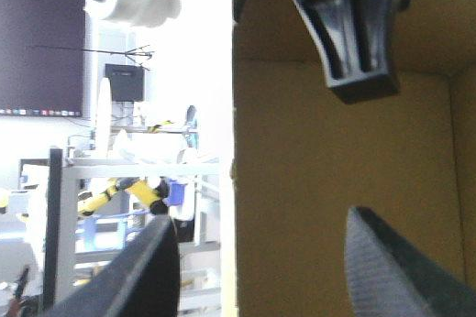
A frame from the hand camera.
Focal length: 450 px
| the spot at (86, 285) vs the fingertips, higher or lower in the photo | lower |
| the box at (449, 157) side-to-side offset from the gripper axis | 139 millimeters to the right |
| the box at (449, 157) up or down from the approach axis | down |
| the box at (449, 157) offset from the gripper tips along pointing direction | 195 millimeters |
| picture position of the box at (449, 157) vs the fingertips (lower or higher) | higher |
